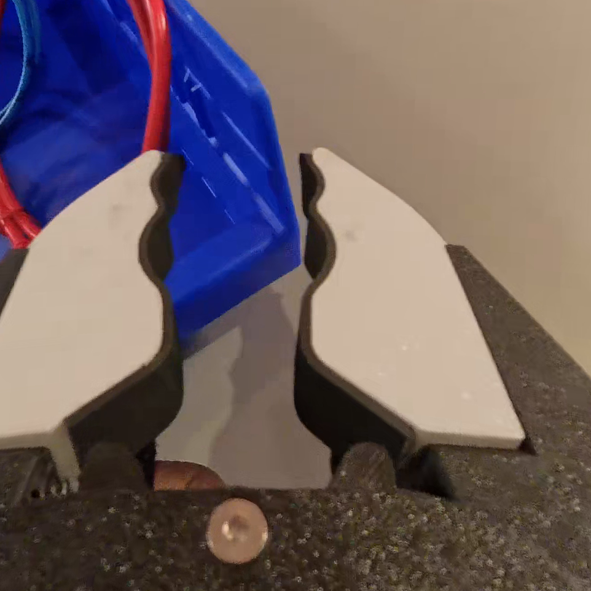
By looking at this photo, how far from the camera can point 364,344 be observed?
78 mm

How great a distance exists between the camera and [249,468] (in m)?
0.188

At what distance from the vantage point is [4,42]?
0.931 ft

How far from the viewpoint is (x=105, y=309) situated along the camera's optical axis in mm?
79

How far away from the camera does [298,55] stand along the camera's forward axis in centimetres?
25.9

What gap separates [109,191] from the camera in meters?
0.101

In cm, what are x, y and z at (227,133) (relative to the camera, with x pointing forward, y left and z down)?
(15.6, 2.3, -5.5)

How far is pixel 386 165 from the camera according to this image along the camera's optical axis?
0.746ft

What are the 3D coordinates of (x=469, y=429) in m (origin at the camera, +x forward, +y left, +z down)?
(0.071, -0.021, 0.016)

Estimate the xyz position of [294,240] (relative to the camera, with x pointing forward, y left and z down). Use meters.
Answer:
(0.164, 0.001, -0.020)

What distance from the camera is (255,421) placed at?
0.194m

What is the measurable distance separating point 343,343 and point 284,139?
183 mm

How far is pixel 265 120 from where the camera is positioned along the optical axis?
123 millimetres
